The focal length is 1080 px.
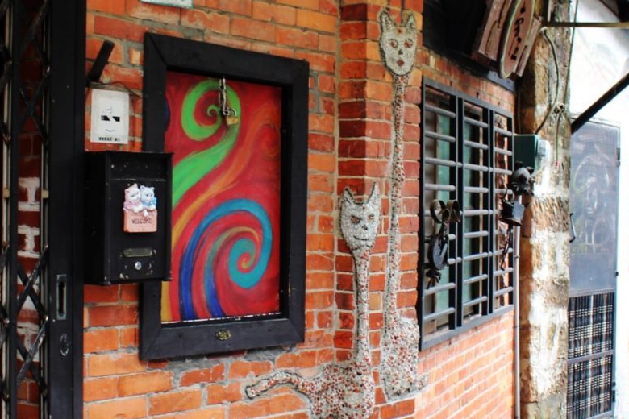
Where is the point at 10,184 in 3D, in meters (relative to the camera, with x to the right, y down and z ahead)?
(-1.02, -0.09, 3.57)

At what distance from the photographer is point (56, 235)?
3.66 metres

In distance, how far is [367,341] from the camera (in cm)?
482

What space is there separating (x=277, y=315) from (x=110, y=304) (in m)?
0.93

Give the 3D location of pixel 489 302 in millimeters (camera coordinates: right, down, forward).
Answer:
(1273, 676, 7844)

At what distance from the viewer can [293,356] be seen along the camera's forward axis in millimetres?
4642

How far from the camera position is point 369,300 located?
15.9 ft

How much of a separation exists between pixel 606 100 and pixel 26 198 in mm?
6752

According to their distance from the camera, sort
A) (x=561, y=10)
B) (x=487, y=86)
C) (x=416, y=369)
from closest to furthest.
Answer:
1. (x=416, y=369)
2. (x=487, y=86)
3. (x=561, y=10)

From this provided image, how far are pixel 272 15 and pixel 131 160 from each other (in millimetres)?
1082

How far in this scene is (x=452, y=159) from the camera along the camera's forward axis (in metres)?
6.87

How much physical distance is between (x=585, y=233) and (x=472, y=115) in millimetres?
3232

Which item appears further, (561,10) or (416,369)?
(561,10)

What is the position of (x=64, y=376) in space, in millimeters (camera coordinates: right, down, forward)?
(-858, 573, 3669)

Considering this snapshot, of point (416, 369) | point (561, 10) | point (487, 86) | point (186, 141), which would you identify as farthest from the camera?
point (561, 10)

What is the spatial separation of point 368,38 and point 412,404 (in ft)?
5.76

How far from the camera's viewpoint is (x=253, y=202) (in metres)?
4.54

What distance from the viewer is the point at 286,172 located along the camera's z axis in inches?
182

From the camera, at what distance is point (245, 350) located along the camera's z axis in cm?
440

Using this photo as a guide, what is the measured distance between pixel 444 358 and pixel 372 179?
6.74ft

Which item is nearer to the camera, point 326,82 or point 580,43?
point 326,82

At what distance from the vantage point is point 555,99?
9.21 m
